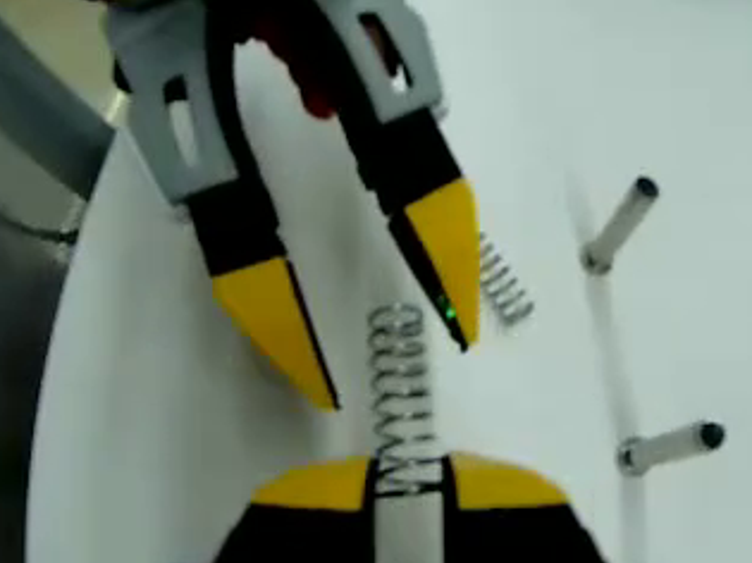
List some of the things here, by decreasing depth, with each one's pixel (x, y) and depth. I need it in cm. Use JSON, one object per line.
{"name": "metal cylindrical pin", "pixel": [598, 254], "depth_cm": 21.2}
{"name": "metal cylindrical pin", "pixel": [636, 456], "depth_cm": 16.4}

